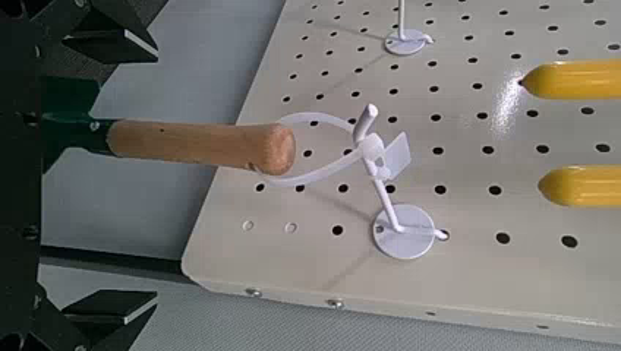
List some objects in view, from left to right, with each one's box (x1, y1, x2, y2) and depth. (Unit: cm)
- yellow tool handle: [107, 120, 296, 176], 11.4 cm
- white metal pegboard: [183, 0, 621, 344], 15.6 cm
- white pegboard hook: [353, 104, 404, 233], 9.2 cm
- white pegboard hook: [385, 0, 434, 56], 26.5 cm
- yellow tool handle: [521, 60, 621, 99], 9.4 cm
- yellow tool handle: [539, 165, 621, 208], 8.4 cm

